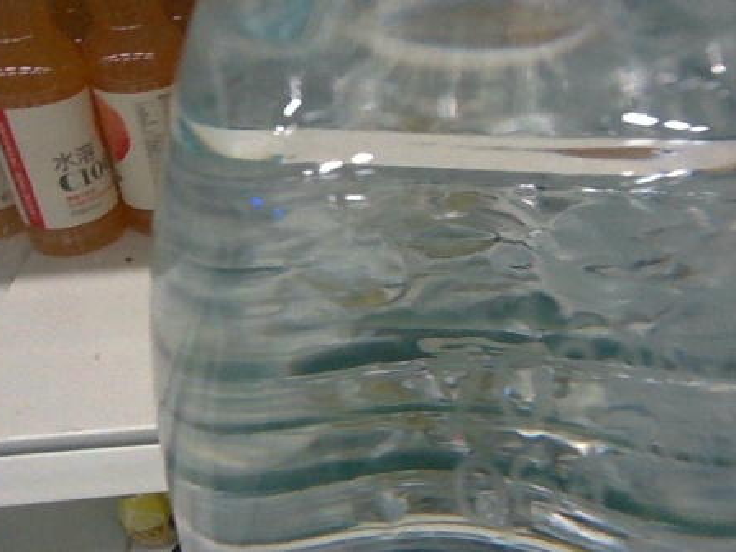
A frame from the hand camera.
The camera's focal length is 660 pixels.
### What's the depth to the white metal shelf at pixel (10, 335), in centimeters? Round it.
Around 38 centimeters

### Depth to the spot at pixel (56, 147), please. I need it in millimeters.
Around 389 millimeters

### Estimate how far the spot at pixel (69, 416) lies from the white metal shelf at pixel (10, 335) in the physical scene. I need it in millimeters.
Around 82 millimeters

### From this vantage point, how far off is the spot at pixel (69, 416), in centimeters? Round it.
Around 33 centimeters

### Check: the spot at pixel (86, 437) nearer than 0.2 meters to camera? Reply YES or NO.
NO

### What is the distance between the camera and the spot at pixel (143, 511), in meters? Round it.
Around 0.56 meters

